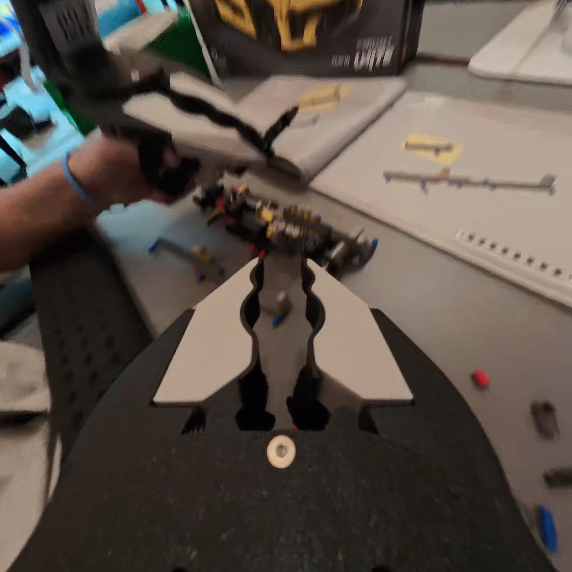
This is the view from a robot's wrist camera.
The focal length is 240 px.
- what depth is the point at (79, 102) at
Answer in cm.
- around 16.0 cm
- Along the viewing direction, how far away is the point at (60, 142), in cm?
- around 59.7 cm
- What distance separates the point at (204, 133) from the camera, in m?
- around 0.162 m
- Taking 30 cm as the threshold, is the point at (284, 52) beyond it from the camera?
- yes
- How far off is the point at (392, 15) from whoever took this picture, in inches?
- around 11.5 in
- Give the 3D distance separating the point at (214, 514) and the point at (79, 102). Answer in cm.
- around 23.6 cm
